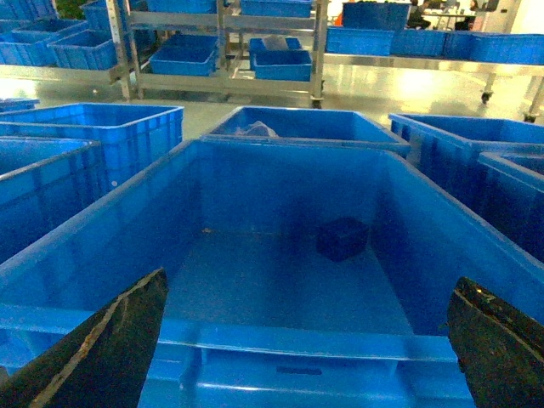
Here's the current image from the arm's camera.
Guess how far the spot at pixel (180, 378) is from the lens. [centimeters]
Around 15.7 cm.
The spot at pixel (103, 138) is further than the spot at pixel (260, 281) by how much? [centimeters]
The spot at pixel (103, 138) sits 14.5 cm further back.
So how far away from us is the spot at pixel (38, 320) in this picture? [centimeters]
14.9 cm.
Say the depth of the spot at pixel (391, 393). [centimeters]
The spot at pixel (391, 393) sits about 15.9 cm away.
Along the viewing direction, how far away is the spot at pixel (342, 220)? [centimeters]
The spot at pixel (342, 220) sits about 54.5 cm away.
